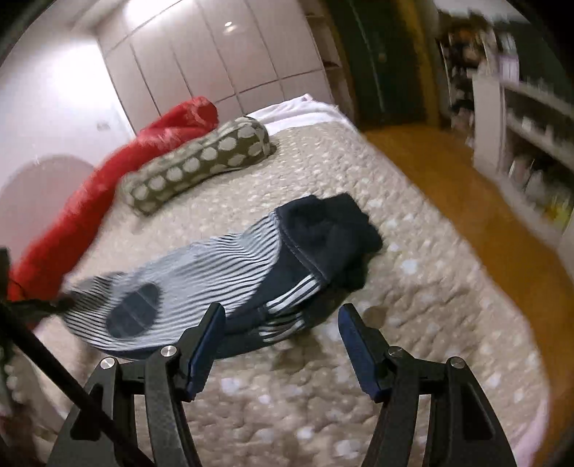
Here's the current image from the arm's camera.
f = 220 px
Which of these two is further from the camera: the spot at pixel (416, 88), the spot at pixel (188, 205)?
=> The spot at pixel (416, 88).
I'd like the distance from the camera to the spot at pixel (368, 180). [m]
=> 0.294 metres.
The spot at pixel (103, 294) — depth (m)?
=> 0.248 metres.
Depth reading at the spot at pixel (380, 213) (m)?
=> 0.242 metres.
